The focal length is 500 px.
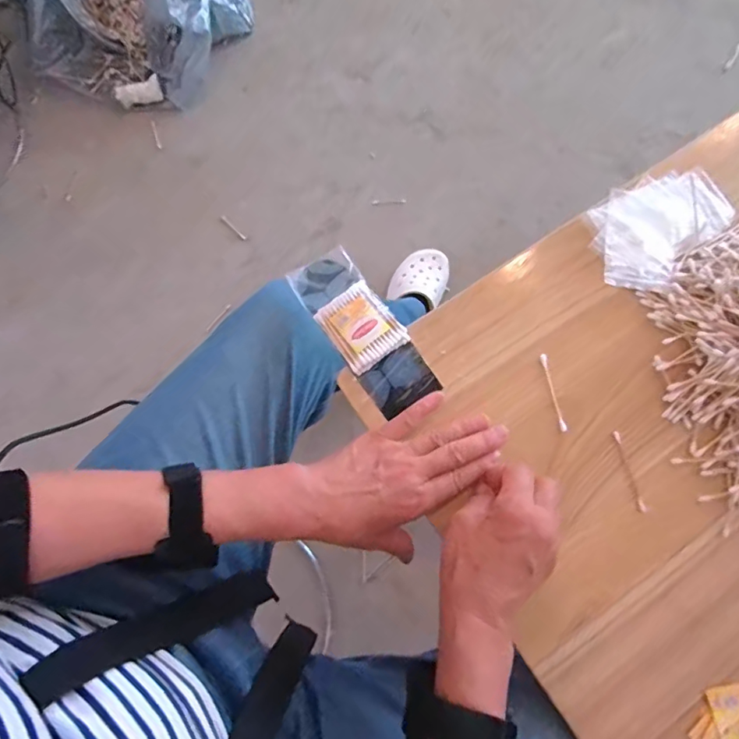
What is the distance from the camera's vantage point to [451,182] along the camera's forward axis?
3.491ft

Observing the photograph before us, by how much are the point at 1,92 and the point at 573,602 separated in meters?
1.41

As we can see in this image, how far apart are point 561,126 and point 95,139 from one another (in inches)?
39.04

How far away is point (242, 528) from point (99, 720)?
0.13 m

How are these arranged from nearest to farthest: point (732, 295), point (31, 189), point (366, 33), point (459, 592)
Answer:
point (459, 592) → point (732, 295) → point (31, 189) → point (366, 33)

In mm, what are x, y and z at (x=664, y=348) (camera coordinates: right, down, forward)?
(273, -20, 461)

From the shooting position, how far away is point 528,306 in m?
0.47

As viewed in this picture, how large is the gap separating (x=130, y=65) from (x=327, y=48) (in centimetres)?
43.5

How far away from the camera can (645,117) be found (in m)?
1.09

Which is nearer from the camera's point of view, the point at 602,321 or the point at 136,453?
the point at 136,453

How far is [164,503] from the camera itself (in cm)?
32.7

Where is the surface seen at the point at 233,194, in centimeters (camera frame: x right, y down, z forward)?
(-29.4, -37.9, 107.7)

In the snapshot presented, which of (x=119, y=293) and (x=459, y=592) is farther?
(x=119, y=293)

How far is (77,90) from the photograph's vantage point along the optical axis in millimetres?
1094

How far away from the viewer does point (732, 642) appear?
1.329ft

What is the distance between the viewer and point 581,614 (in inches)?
16.13

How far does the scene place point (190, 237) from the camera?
42.07 inches

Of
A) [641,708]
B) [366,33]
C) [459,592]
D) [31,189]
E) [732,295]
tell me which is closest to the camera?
[459,592]

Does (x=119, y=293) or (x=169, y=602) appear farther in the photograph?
(x=119, y=293)

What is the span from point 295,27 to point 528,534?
1.24 metres

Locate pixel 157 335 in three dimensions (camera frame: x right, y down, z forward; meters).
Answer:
(-0.434, -0.069, 1.017)

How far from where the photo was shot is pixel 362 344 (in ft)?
1.48

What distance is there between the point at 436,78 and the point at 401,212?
0.34 m
